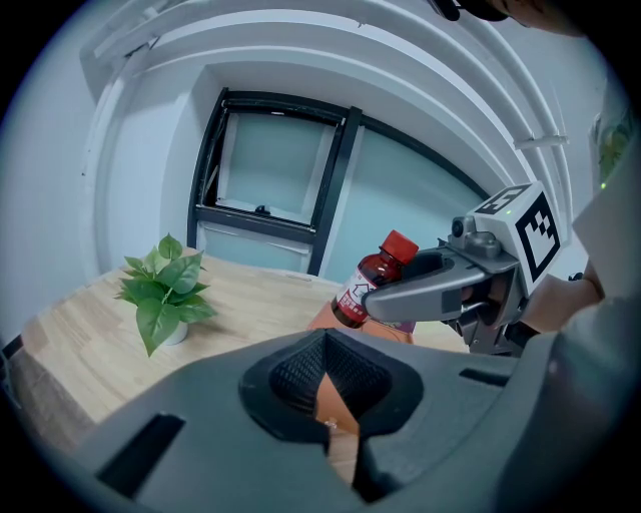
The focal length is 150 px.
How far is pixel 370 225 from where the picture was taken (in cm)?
105.9

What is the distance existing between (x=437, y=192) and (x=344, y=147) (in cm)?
84.3

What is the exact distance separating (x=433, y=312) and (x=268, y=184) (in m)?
1.177

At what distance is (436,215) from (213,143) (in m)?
1.757

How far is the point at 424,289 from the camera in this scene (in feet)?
0.315

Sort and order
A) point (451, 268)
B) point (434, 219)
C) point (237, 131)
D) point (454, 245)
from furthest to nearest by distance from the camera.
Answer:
1. point (434, 219)
2. point (237, 131)
3. point (454, 245)
4. point (451, 268)

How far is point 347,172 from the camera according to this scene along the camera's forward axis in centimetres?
93.5

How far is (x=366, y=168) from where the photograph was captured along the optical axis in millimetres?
939

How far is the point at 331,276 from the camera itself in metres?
1.145

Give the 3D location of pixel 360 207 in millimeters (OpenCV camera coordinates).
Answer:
(269, -338, 1017)

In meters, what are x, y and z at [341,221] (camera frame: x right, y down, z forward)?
(0.135, -0.239, 1.037)

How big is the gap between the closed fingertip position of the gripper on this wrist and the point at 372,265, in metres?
0.063

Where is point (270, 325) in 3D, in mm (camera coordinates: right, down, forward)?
(-134, 183, 370)

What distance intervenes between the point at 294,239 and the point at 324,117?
2.664ft

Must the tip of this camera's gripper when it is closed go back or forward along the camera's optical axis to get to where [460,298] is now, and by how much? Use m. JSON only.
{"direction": "back", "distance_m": 0.026}

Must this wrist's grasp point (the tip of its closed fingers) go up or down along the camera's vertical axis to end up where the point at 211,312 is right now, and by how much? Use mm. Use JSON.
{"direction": "down", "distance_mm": 48}

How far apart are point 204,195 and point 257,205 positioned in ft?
1.281

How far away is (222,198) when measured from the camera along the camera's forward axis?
101.6 cm

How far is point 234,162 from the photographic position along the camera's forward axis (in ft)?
3.054

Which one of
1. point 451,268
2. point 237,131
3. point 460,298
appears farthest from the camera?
point 237,131

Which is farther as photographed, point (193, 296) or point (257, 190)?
point (257, 190)

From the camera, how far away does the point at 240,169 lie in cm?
95.5

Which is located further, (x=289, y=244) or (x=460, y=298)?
(x=289, y=244)

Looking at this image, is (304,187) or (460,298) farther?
(304,187)

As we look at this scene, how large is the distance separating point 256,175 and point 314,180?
1.409 feet

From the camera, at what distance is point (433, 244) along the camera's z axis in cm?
114.2

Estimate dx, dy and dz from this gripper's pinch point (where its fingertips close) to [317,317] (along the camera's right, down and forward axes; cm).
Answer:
(-1.7, 9.1, 23.3)
